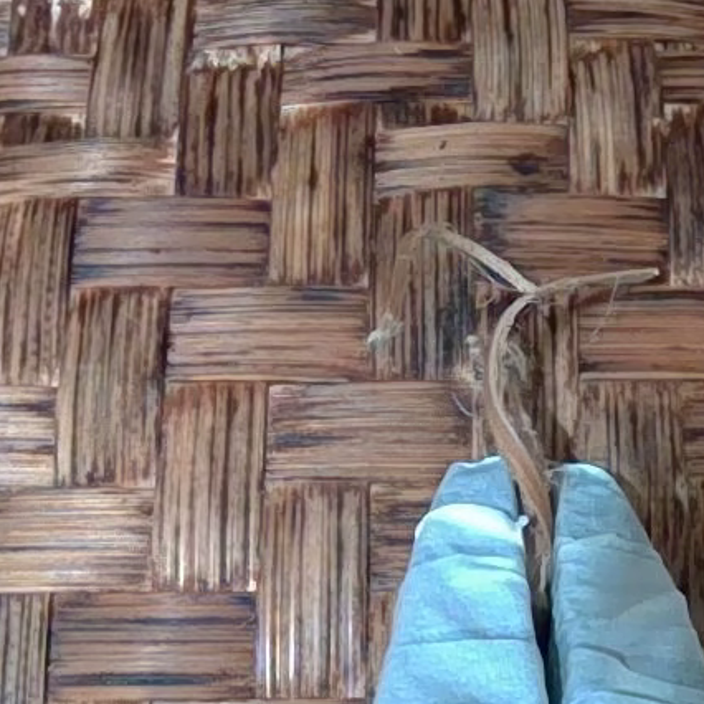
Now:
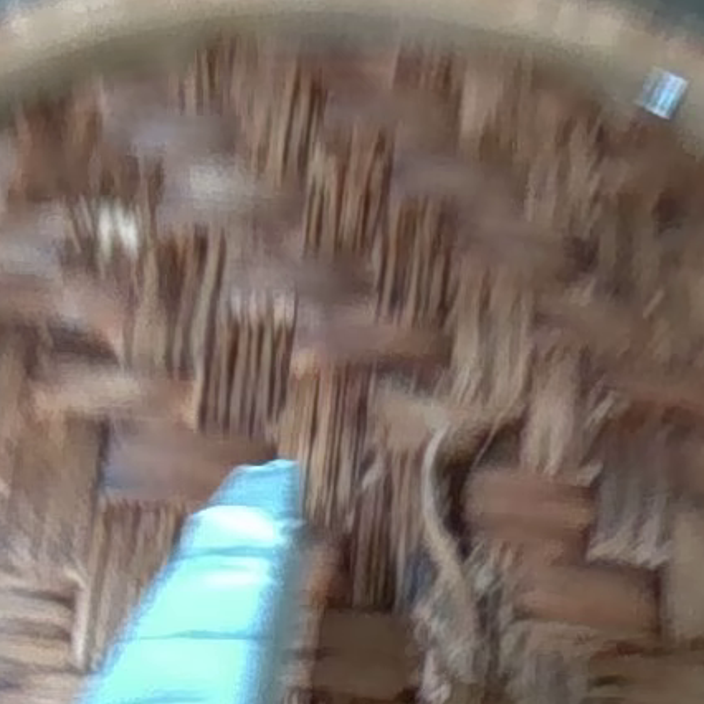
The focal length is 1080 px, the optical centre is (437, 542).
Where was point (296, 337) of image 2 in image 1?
[284, 82]
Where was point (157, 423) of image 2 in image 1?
[131, 198]
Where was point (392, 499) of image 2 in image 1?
[412, 246]
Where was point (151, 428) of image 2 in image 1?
[124, 205]
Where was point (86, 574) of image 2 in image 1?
[63, 376]
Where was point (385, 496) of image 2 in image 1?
[404, 243]
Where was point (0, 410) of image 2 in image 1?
out of view
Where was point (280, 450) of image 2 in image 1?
[269, 211]
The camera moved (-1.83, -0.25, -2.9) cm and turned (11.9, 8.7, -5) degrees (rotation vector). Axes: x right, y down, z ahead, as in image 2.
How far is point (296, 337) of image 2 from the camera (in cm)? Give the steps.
Same point in image 1: (284, 82)
Lens distortion: small
Corrected for the turn = (284, 82) rotated by (-11.9, -8.7, 5) degrees = (157, 301)
Disparity in x = 157 - 296 = -139 px
Pixels from centre = 157 - 437 = -280 px
Depth = (focal length * move right - pixels from centre * move ahead) / disparity = (1080 * (-1.83) - (-280) * (-2.9)) / (-139) = (-1976.4 - 812) / (-139) = -2788.4 / (-139) = 20.1 cm
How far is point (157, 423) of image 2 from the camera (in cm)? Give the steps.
Same point in image 1: (131, 198)
Lens distortion: small
Corrected for the turn = (131, 198) rotated by (-11.9, -8.7, 5) degrees = (-14, 389)
Disparity in x = -14 - 157 = -171 px
Pixels from centre = -14 - 437 = -451 px
Depth = (focal length * move right - pixels from centre * move ahead) / disparity = (1080 * (-1.83) - (-451) * (-2.9)) / (-171) = (-1976.4 - 1307.9) / (-171) = -3284.3 / (-171) = 19.2 cm
